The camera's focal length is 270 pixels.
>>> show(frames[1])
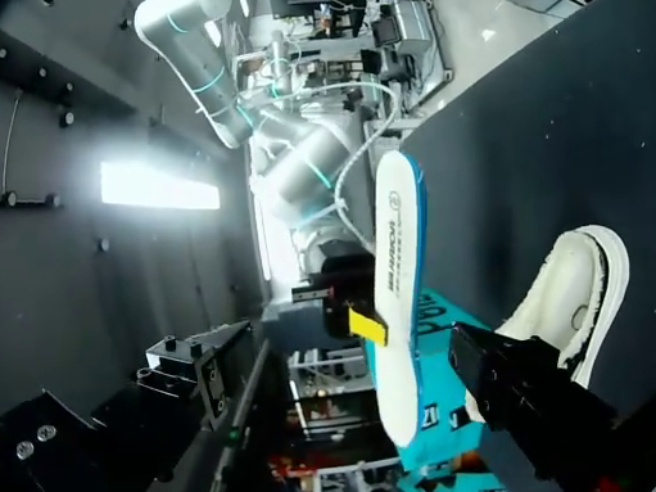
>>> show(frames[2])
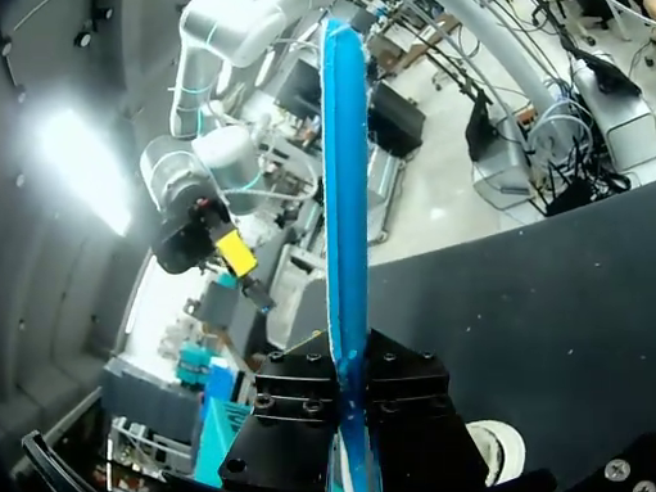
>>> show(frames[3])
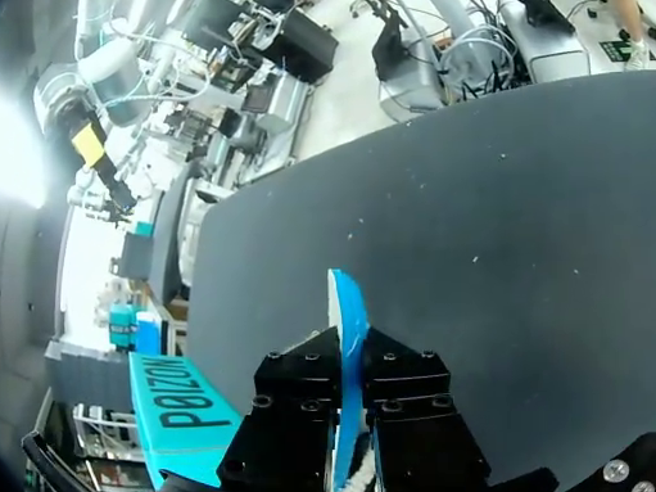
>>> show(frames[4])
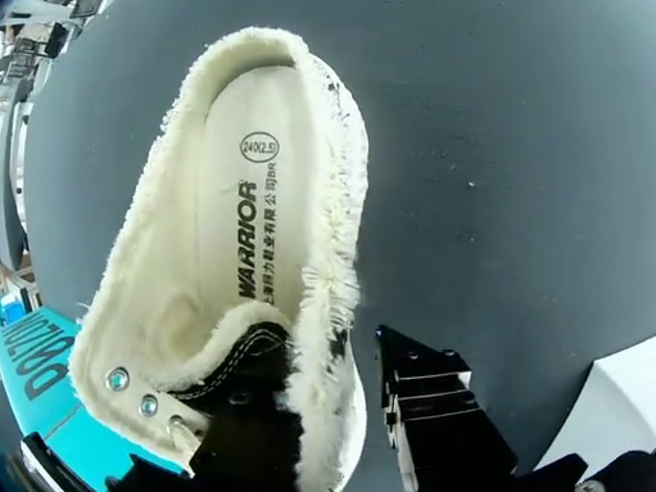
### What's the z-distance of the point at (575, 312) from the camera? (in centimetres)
~10.4 cm.

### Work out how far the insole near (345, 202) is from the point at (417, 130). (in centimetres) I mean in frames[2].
~240.5 cm.

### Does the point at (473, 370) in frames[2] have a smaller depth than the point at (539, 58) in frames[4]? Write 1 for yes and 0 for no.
0

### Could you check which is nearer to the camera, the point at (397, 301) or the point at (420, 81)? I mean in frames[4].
The point at (420, 81).

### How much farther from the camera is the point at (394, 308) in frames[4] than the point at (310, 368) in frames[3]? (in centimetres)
3.9 cm.

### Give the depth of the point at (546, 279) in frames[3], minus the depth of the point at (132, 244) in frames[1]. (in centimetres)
-232.6 cm.

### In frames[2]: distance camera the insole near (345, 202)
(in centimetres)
~7.1 cm.

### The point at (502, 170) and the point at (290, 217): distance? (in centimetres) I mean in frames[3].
~24.3 cm.

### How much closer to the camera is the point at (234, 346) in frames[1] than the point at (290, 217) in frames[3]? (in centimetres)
23.4 cm.

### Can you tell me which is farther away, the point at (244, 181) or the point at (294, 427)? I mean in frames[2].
The point at (244, 181).

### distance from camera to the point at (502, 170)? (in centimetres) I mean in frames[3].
~15.3 cm.

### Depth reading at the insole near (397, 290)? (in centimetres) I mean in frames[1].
~17.6 cm.

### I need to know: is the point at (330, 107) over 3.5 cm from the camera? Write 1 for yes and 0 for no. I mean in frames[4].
1

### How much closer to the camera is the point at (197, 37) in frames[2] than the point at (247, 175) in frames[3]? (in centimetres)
192.8 cm.

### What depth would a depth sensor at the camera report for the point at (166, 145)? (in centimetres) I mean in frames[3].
~338.8 cm.

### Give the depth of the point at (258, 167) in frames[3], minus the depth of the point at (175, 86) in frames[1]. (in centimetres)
-119.8 cm.

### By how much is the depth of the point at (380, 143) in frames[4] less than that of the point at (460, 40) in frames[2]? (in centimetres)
197.3 cm.

